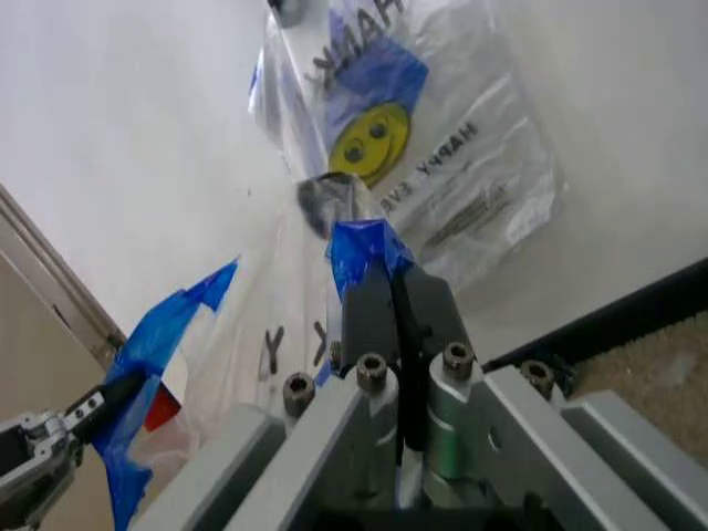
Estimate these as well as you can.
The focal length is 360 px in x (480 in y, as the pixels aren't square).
Is point column 83, row 54 farther from the camera than point column 360, row 136, or is it the other way around? Point column 83, row 54
Please verify whether the lens is less than 20 cm from point column 433, row 221. No
How far would I have to move to get from point column 469, row 159 to point column 231, row 147 in a straight line in centimeters? 36.6 cm
Which is nearest the camera out of point column 20, row 459 and point column 399, row 124? Point column 20, row 459
Please verify whether the lens is less than 90 cm from point column 469, row 159. Yes
Checking: how far is point column 231, row 147 from my camera right now in centimeters? 56.9 cm
